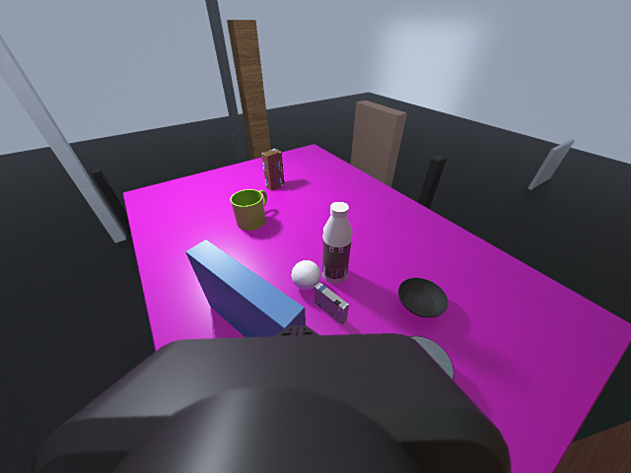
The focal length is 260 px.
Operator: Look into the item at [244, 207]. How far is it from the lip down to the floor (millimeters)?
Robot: 69
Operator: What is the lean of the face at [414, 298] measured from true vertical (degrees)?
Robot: 90
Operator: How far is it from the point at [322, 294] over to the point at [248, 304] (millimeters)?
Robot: 153
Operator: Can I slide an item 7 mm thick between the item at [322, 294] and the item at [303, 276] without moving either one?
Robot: Yes
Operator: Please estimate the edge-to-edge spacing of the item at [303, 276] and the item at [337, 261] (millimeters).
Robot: 10
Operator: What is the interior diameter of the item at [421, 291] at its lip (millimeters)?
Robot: 83
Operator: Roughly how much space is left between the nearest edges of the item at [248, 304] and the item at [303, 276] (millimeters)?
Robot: 86
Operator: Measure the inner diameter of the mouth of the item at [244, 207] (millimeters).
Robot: 72
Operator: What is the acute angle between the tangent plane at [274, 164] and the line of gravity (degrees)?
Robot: 0
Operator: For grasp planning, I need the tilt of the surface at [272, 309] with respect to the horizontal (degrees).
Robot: 1
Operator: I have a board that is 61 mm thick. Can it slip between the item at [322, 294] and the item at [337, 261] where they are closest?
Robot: No
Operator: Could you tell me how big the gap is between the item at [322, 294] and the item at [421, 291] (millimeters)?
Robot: 99
